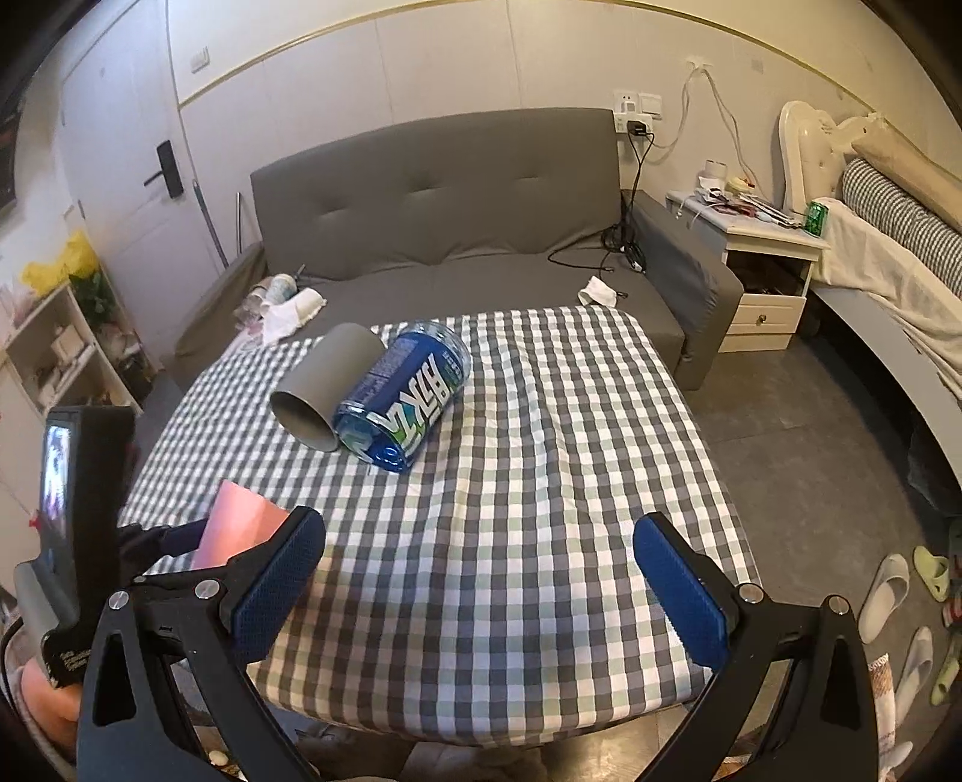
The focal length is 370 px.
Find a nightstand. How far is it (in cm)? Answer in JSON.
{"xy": [773, 261], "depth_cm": 99.9}
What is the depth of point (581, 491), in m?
0.24
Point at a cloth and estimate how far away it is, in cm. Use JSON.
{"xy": [479, 601], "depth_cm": 19.7}
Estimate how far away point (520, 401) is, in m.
0.31
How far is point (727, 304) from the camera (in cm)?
60.8
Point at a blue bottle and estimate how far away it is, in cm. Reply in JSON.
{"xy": [382, 421], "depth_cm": 23.0}
